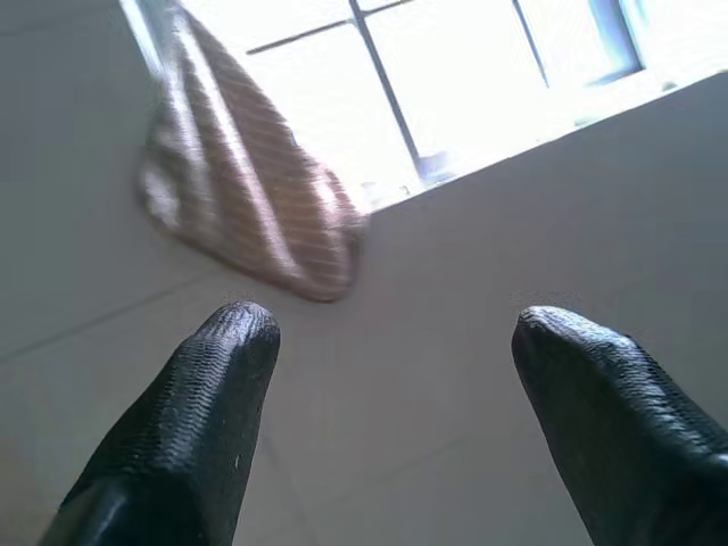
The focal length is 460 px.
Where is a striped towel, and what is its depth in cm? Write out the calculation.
Location: (245, 193)
Endpoints: (155, 220), (279, 113)
Size in pixels = sqrt((279 - 155)^2 + (220 - 113)^2) = 164 px
Physical size ≈ 17.1 cm
Depth = focal length * physical size / size in pixels = 460 * 17.1 / 164 = 48.0 cm
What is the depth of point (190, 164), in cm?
48.0
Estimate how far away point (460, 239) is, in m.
0.50
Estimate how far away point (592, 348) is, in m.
0.08
